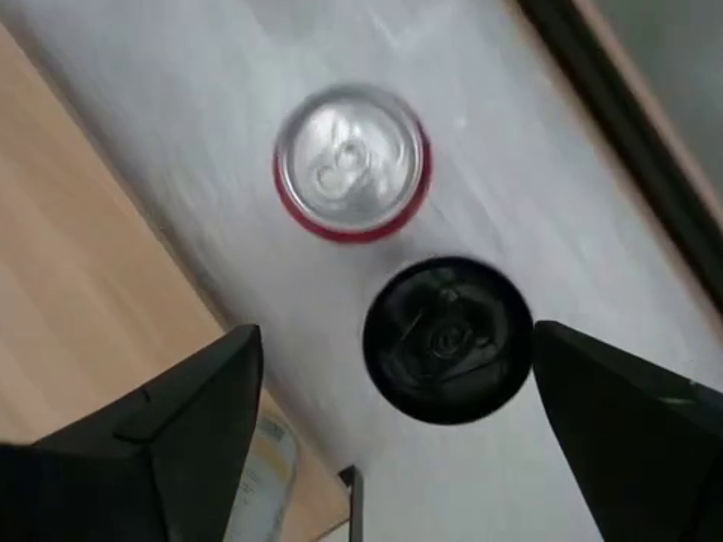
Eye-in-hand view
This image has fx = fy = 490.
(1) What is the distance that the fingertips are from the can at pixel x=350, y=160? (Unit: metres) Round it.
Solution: About 0.10 metres straight-line.
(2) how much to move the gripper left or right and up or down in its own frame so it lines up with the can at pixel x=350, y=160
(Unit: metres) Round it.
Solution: Shift 0.01 metres to the left and 0.03 metres up.
